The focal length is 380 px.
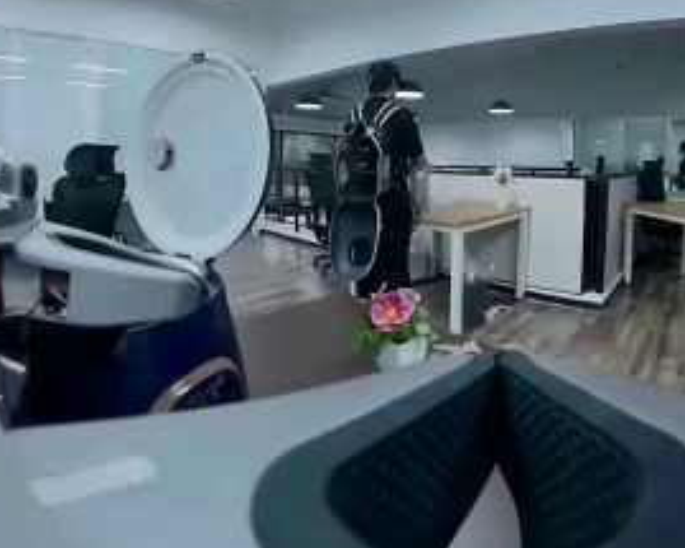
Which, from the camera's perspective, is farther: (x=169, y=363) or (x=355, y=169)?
(x=355, y=169)

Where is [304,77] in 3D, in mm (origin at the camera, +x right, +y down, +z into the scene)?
(-612, -2399, 4650)

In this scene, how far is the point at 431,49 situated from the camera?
306.2cm

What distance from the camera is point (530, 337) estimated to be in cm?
219.0

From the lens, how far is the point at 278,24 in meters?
4.87

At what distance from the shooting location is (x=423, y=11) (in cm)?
299.9

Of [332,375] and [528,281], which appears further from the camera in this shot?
[528,281]

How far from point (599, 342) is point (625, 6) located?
90.73 inches

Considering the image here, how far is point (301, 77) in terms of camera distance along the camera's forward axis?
4.68 m

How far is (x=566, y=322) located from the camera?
2.30 m

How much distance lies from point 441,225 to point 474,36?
71.11 inches

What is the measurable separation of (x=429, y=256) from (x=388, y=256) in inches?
53.70

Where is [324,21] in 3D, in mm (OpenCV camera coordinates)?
(-409, -2907, 4113)

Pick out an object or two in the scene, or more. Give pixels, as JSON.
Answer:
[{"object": "cooker", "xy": [123, 345]}]

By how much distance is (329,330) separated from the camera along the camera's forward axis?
33.43 inches

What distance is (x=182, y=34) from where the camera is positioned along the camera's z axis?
15.133ft

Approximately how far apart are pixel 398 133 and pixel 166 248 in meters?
1.65

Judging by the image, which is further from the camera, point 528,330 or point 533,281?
point 533,281
